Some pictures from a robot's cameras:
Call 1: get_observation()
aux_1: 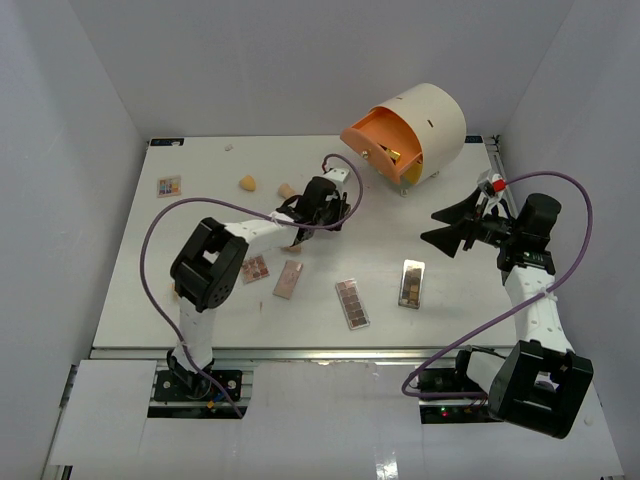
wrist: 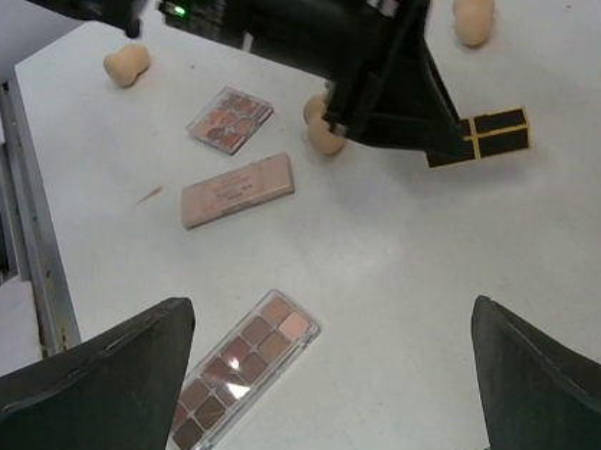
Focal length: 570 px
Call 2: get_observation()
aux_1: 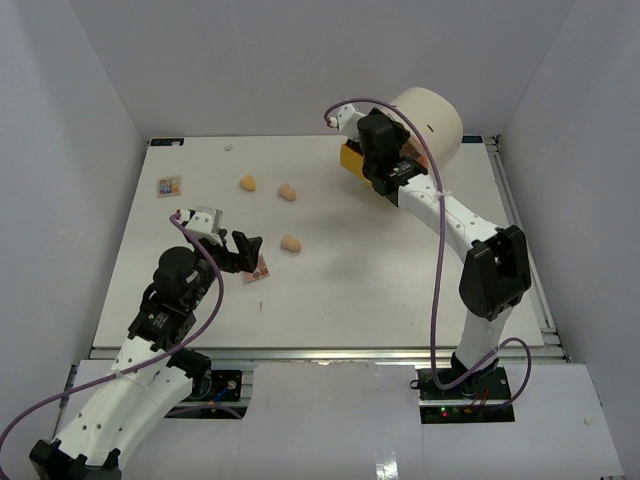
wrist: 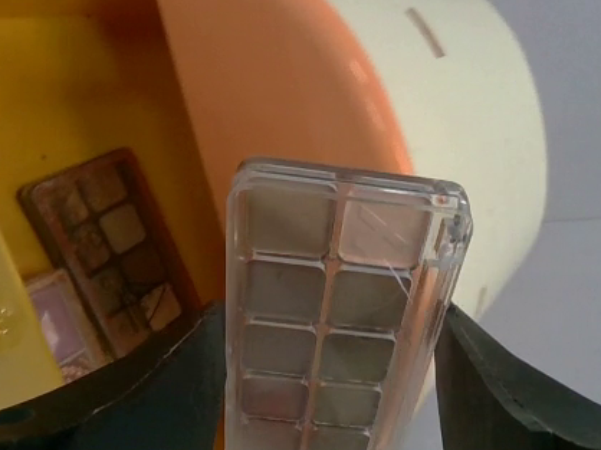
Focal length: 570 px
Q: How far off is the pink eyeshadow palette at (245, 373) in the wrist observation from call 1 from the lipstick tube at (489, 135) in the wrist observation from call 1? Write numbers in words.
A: two hundred forty-one millimetres
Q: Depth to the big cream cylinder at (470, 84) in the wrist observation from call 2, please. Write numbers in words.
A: two hundred twenty-three millimetres
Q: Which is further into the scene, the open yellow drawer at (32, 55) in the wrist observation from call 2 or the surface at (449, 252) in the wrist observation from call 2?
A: the open yellow drawer at (32, 55) in the wrist observation from call 2
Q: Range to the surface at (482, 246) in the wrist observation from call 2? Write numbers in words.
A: two hundred twenty-one millimetres
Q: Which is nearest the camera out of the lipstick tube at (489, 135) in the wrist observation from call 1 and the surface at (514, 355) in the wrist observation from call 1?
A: the surface at (514, 355) in the wrist observation from call 1
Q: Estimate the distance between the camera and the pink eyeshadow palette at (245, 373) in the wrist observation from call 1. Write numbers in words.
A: four hundred nine millimetres
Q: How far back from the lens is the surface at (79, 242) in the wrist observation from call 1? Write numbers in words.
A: five hundred sixty-five millimetres
